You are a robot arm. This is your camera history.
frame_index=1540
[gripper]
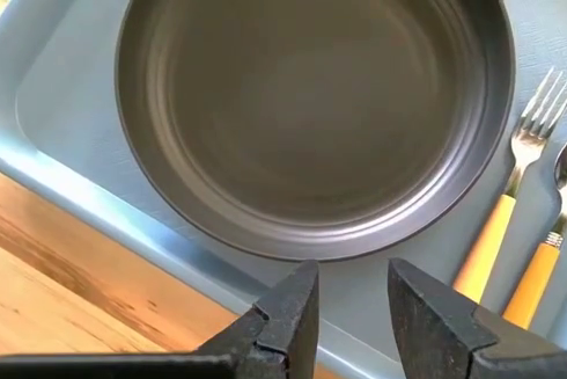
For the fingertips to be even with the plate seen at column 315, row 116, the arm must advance 17.4 centimeters.
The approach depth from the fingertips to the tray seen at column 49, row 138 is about 17.8 centimeters.
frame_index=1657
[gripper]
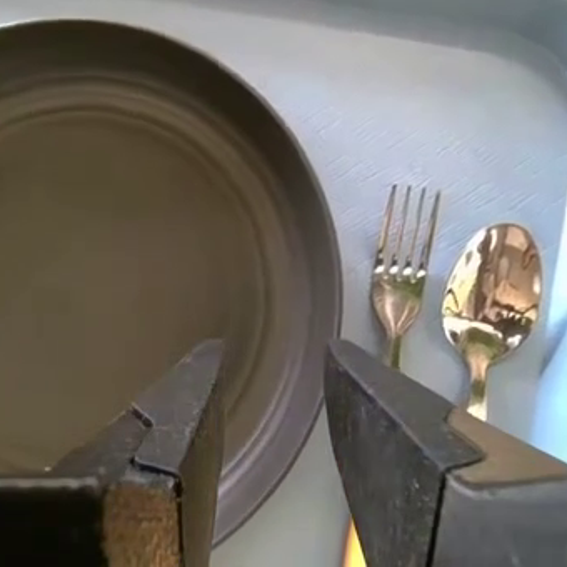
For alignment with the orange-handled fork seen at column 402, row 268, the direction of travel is right.
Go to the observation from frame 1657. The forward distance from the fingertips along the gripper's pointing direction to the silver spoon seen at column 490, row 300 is 12.2 centimeters.
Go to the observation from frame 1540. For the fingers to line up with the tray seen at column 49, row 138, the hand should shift 21.1 centimeters left.
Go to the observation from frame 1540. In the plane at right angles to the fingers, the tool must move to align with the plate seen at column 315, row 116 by 1.5 centimeters left and 2.4 centimeters up.
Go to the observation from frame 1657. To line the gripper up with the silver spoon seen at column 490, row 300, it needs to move 10.6 centimeters right.
